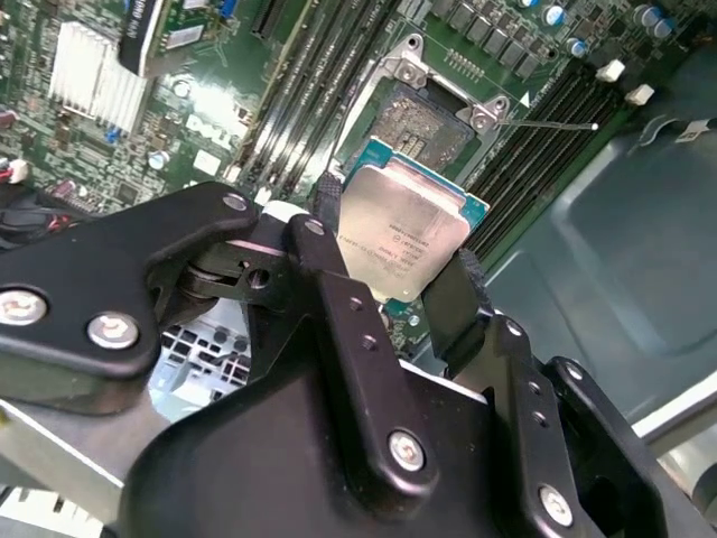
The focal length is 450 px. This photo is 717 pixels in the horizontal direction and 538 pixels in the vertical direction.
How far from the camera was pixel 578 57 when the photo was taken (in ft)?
0.713

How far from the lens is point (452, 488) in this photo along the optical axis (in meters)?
0.068

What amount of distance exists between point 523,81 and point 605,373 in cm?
14.8

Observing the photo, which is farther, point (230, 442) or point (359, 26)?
point (359, 26)

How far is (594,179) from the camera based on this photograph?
0.248 m

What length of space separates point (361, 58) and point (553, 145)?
11.4cm

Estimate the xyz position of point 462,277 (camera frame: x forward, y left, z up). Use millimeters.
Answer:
(142, -34, -3)

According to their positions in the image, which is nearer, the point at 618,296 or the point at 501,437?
the point at 501,437

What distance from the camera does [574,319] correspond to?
20.8 centimetres

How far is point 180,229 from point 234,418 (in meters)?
0.042

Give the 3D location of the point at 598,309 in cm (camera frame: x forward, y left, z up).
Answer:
(19.7, -10.8, -1.9)

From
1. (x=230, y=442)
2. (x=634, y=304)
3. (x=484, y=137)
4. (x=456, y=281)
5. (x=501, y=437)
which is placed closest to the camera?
(x=230, y=442)

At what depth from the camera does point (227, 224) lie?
0.097 m

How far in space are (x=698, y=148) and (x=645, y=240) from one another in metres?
0.046

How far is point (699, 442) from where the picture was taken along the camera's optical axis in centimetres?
28.6

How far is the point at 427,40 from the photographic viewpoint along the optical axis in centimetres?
21.9

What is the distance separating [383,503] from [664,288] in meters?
0.167

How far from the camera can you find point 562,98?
0.230 metres

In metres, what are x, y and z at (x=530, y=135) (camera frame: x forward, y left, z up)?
(0.242, -0.095, 0.072)

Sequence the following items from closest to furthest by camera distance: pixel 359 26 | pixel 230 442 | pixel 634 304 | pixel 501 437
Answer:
pixel 230 442
pixel 501 437
pixel 634 304
pixel 359 26

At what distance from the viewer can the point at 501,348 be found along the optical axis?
108 mm

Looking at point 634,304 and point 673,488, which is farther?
point 634,304

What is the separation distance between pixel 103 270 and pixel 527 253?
0.242 meters
